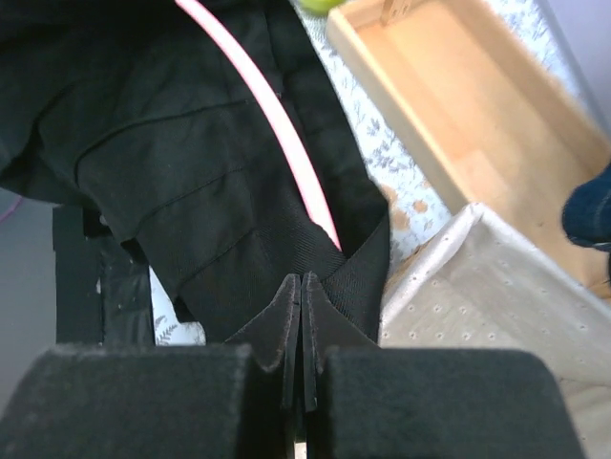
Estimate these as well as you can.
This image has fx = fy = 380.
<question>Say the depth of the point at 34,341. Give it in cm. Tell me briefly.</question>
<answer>Estimated at 46.8 cm.</answer>
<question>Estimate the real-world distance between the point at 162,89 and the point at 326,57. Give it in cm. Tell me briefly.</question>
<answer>Approximately 44.5 cm.</answer>
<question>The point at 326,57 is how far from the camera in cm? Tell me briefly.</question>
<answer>I'd say 61.0 cm.</answer>
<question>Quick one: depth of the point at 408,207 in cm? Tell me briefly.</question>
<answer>It's 53.5 cm away.</answer>
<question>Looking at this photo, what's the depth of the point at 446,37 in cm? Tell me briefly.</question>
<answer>Its depth is about 62.4 cm.</answer>
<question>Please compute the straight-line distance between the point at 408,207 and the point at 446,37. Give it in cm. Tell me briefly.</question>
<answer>About 31.8 cm, straight-line.</answer>
